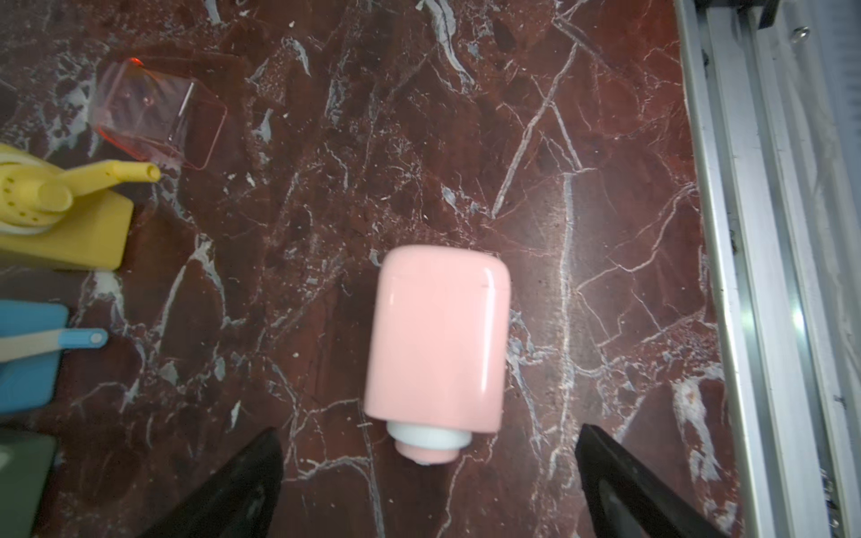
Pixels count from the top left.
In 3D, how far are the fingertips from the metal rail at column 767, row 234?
0.253 m

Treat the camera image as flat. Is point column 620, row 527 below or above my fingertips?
below

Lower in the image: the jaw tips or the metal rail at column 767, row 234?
the jaw tips

